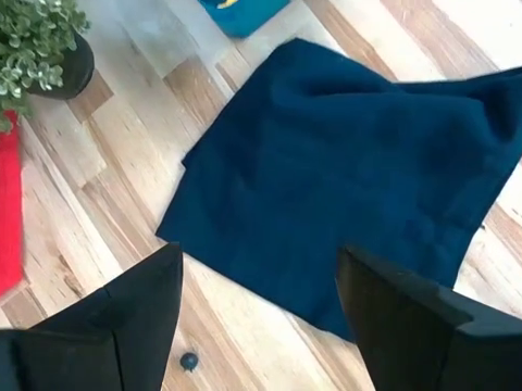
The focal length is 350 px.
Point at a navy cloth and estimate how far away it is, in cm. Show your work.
Pixel: (352, 186)
Endpoints: (248, 80), (479, 226)
Size in the image = √((479 − 248)² + (226 − 80)²) = 273 px
Actual size ≈ 20.5 cm
Depth = focal length × actual size / size in the image = 350 × 20.5 / 273 = 26.3 cm
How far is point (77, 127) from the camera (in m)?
0.332
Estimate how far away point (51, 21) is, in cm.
19.8
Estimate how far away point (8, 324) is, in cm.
34.7
